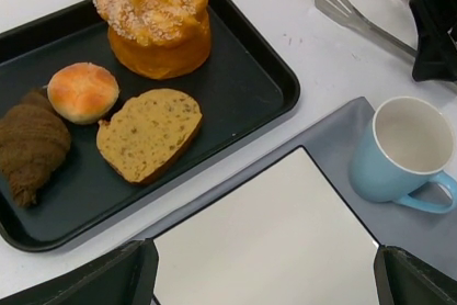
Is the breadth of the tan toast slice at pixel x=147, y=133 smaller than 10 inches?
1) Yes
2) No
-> 1)
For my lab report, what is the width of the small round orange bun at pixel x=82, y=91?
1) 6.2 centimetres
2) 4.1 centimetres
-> 1)
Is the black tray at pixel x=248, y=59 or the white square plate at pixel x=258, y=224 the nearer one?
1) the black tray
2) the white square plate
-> 2)
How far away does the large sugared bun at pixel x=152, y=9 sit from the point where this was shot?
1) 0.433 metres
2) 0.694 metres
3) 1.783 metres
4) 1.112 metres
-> 1)
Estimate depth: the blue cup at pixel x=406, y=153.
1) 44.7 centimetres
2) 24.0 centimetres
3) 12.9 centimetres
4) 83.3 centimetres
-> 1)
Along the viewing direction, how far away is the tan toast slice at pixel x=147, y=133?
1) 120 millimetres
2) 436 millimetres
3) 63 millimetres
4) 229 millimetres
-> 2)
